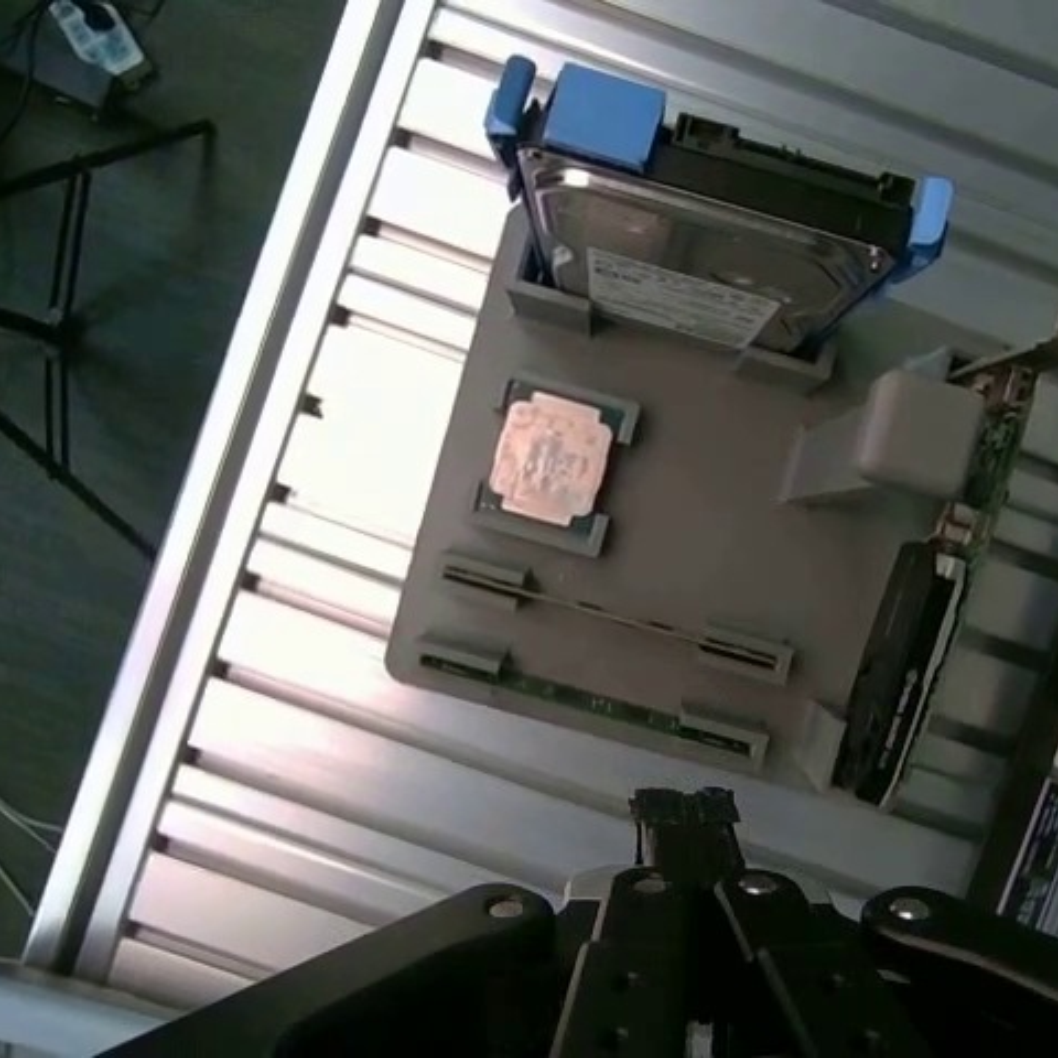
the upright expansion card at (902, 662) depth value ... 295 millimeters.
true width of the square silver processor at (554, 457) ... 43 millimeters.
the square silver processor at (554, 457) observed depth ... 348 millimeters.
